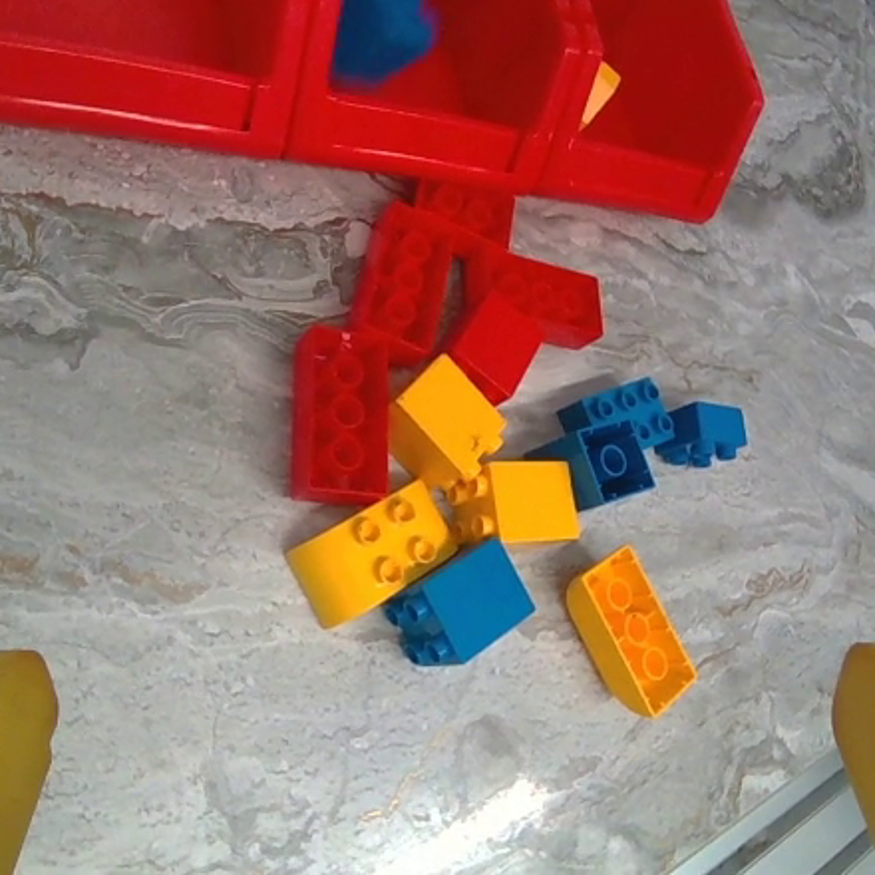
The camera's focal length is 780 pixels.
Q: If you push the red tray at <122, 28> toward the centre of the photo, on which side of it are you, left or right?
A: left
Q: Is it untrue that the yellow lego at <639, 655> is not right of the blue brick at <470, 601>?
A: yes
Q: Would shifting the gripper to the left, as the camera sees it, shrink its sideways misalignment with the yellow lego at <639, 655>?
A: no
